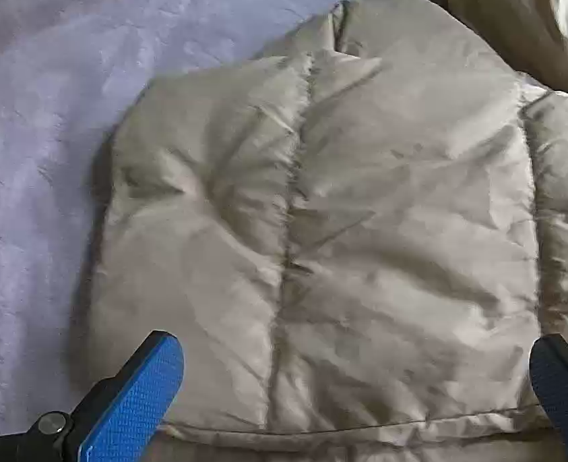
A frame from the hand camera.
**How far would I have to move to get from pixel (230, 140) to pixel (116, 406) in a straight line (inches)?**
4.6 in

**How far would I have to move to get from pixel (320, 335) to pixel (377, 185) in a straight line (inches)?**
2.3 in

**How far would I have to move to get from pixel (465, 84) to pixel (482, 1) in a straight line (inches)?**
2.4 in

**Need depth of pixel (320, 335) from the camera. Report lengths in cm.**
14.3 cm

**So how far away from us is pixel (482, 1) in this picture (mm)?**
181 mm

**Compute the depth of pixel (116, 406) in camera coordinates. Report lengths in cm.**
7.8 cm

